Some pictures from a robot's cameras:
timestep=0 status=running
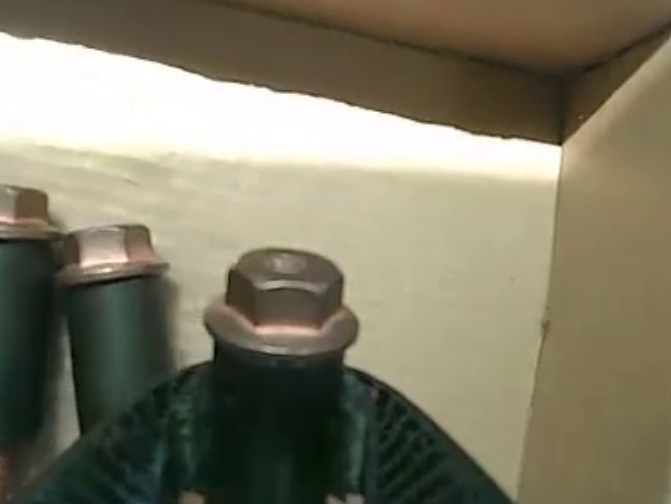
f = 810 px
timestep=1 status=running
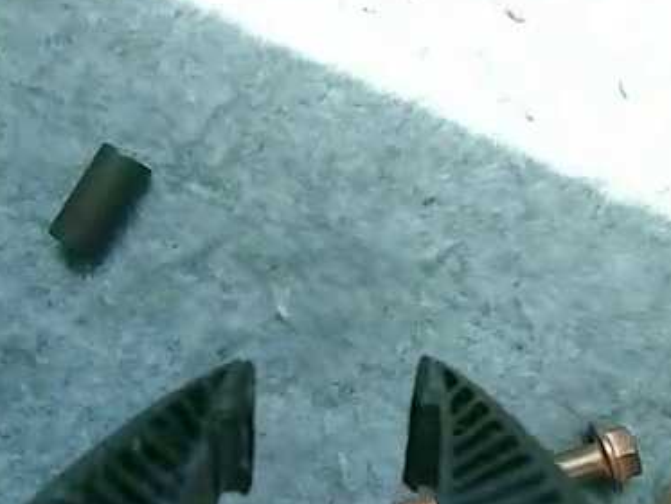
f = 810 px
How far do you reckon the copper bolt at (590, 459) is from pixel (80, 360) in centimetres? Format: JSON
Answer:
{"result_cm": 16.0}
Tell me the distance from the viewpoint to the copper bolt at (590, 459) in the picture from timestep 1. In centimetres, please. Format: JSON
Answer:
{"result_cm": 23.9}
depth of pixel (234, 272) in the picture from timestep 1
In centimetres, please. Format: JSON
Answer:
{"result_cm": 26.1}
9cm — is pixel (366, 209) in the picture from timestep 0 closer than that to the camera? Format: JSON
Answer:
{"result": false}
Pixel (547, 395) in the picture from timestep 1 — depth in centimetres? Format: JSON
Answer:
{"result_cm": 25.2}
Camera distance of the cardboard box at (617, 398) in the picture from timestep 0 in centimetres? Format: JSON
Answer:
{"result_cm": 14.4}
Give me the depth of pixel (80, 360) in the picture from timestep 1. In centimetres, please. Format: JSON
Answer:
{"result_cm": 26.1}
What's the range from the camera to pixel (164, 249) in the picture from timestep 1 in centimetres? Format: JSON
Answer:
{"result_cm": 26.4}
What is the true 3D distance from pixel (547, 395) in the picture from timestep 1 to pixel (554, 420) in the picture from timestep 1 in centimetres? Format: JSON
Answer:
{"result_cm": 0.8}
